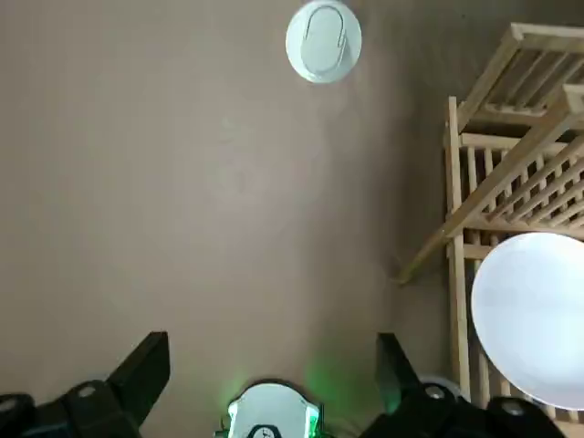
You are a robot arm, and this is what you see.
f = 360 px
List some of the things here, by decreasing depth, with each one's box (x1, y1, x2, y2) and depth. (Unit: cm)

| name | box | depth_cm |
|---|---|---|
| white plate | [471, 233, 584, 410] | 39.7 |
| wooden dish rack | [400, 24, 584, 437] | 36.6 |
| white round lid | [286, 0, 361, 83] | 25.5 |

